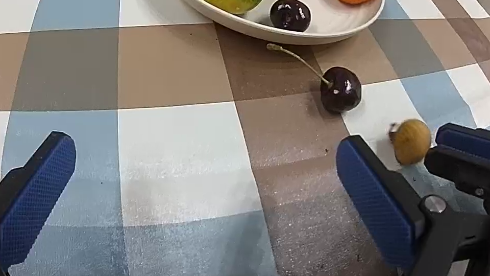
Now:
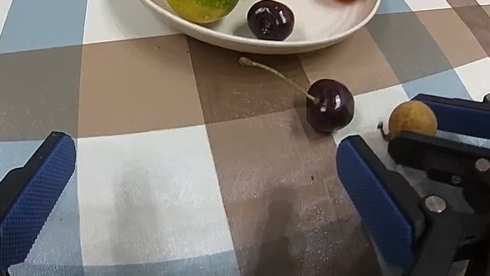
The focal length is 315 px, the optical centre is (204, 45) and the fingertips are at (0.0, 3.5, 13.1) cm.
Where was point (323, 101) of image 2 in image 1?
[336, 84]
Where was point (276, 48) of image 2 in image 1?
[297, 38]
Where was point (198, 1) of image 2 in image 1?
out of view
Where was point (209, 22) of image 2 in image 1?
[239, 13]
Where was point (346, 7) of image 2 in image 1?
[353, 10]
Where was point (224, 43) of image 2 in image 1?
[253, 31]
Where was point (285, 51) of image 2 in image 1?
[303, 42]
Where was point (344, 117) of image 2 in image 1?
[353, 99]
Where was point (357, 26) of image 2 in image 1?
[362, 26]
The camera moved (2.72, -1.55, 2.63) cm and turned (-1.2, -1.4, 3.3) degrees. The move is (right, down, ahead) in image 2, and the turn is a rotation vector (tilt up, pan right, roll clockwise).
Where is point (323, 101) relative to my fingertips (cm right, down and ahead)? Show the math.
Same point in image 1: (336, 84)
Lens distortion: small
Corrected for the turn = (336, 84) rotated by (1.2, 1.4, -3.3) degrees = (347, 70)
Parallax in y = 70 − 101 = -31 px
Pixels from centre = 70 − 45 = 25 px
Depth = (focal length × move down − pixels from centre × move ahead) ÷ parallax = (315 × (-1.55) − 25 × 2.63) ÷ (-31) = (-488.25 − 65.75) ÷ (-31) = -554 ÷ (-31) = 17.9 cm
Right of the camera ≈ 7.2 cm
Down from the camera ≈ 3.4 cm
Offset = (right, down, depth) − fingertips = (7.2, 3.4, 17.9) − (0.0, 3.5, 13.1) = (7.2, -0.1, 4.8) cm
Between the fingers? no
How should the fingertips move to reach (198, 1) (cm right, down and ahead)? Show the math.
Same point in image 1: out of view, so can't triangulate
Depth ≈ 20.0 cm
Right of the camera = (x − centre x) × depth ÷ focal length = (198 − 204) × 20.0 ÷ 315 = -0.4 cm
Down from the camera = (y − centre y) × depth ÷ focal length = (1 − 45) × 20.0 ÷ 315 = -2.8 cm
Offset = (right, down, depth) − fingertips = (-0.4, -2.8, 20.0) − (0.0, 3.5, 13.1) = (-0.4, -6.3, 6.9) cm
Between the fingers? no
